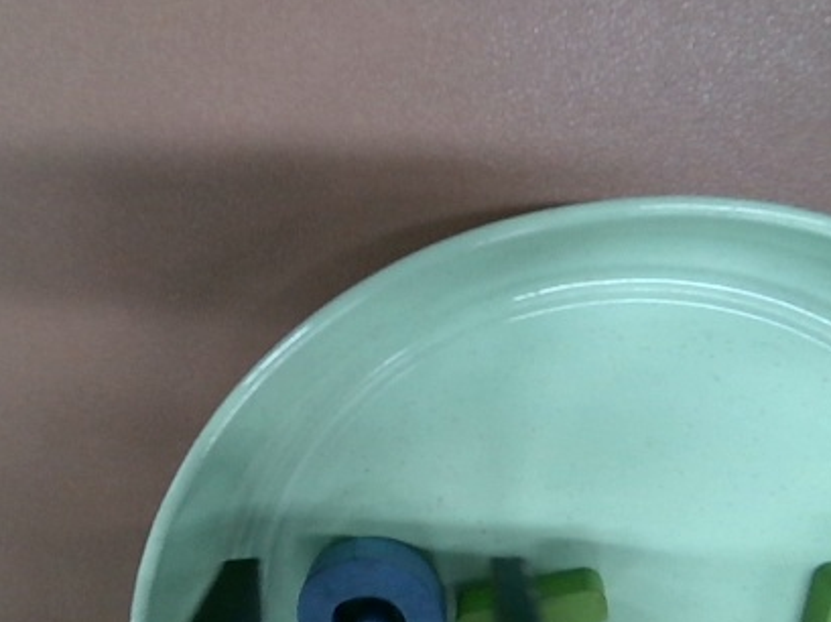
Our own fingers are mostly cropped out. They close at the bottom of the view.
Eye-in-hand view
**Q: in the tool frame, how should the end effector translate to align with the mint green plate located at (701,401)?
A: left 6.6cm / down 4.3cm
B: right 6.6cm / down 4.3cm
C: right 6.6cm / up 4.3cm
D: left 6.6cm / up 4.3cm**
C

